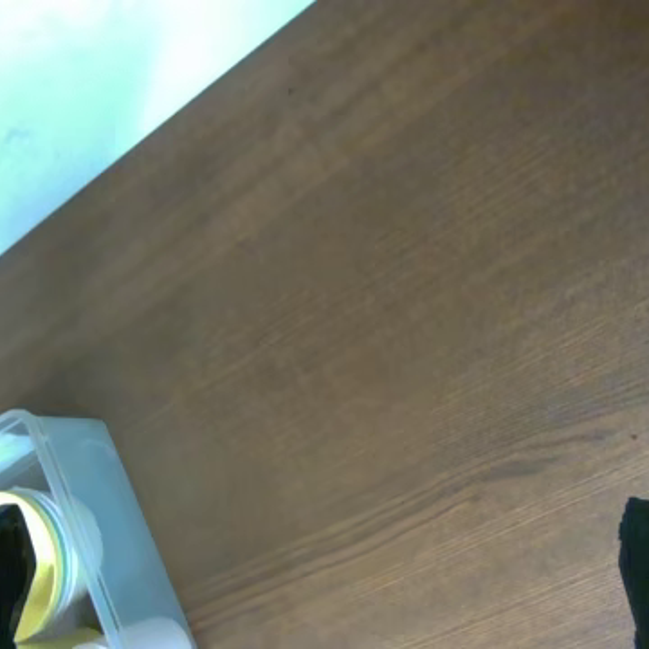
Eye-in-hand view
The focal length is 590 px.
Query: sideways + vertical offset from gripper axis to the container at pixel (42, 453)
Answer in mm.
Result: 206 millimeters left, then 202 millimeters down
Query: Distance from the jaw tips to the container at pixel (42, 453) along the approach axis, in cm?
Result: 28.7 centimeters
